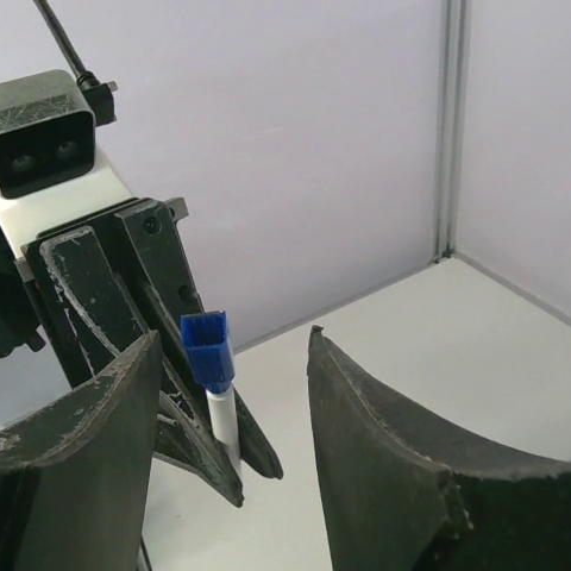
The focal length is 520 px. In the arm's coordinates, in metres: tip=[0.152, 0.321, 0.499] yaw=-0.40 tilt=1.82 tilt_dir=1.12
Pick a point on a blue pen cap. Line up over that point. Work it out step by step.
Blue pen cap: at (202, 326)
Spot straight below the gripper: (234, 343)
Error right in the image ~ -0.008 m
Error up in the image ~ 0.004 m
Image right, in the arm's axes = (cos(yaw), sin(yaw)) = (cos(-0.40), sin(-0.40)) = (0.921, -0.389)
Image up, in the arm's axes = (-sin(yaw), cos(yaw)) = (0.389, 0.921)
Move = error right * image right + error up * image up = -0.008 * (0.921, -0.389) + 0.004 * (0.389, 0.921) = (-0.006, 0.007) m
Target = tip + move = (0.152, 0.321) + (-0.006, 0.007) = (0.146, 0.328) m
Length of the move = sqrt((-0.006)**2 + 0.007**2) = 0.009 m
Lined up before moving (within 0.02 m)? 0.009 < 0.02, so yes
